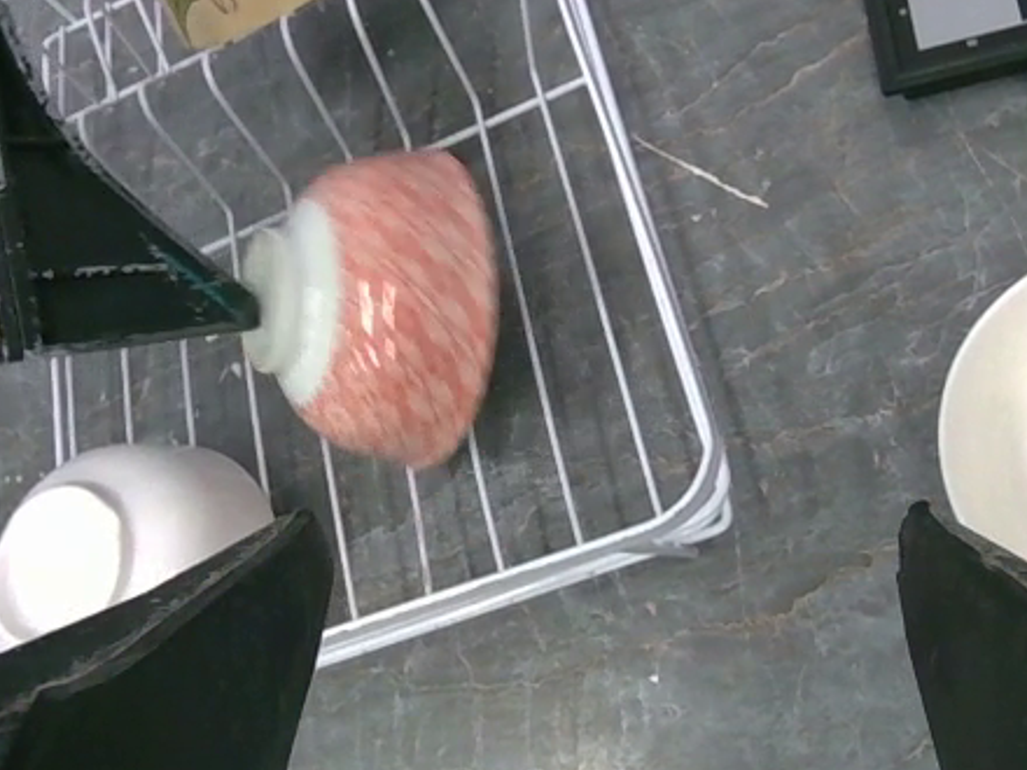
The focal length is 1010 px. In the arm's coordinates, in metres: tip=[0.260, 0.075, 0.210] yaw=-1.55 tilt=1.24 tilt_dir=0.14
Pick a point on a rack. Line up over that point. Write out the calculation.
Rack: at (442, 57)
Where the gripper would land: (815, 664)
Error right in the image ≈ -0.152 m
Error up in the image ≈ 0.275 m
Image right, in the arm's axes = (cos(yaw), sin(yaw)) = (cos(-1.55), sin(-1.55)) = (0.021, -1.000)
Image up, in the arm's axes = (-sin(yaw), cos(yaw)) = (1.000, 0.021)
Move = error right · image right + error up · image up = -0.152 · (0.021, -1.000) + 0.275 · (1.000, 0.021) = (0.272, 0.158) m
Goal = tip + move = (0.260, 0.075) + (0.272, 0.158) = (0.532, 0.233) m
Length of the move = √(0.272² + 0.158²) = 0.315 m
Lined up before moving (within 0.02 m)? 0.315 ≥ 0.02, so no
